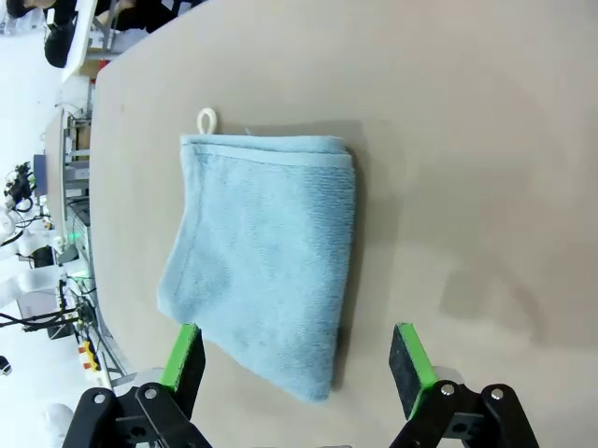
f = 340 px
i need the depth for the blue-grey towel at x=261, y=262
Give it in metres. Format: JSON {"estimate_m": 0.240}
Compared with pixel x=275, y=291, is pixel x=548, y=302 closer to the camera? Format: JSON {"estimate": true}
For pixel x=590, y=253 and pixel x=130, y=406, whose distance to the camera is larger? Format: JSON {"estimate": "pixel x=590, y=253"}
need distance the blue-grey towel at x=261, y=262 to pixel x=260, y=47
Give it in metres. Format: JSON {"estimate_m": 0.165}
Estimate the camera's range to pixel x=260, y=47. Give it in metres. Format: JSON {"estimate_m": 0.234}
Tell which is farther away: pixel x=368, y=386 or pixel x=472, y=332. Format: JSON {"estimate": "pixel x=368, y=386"}
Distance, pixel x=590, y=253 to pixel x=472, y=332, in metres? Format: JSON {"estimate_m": 0.071}
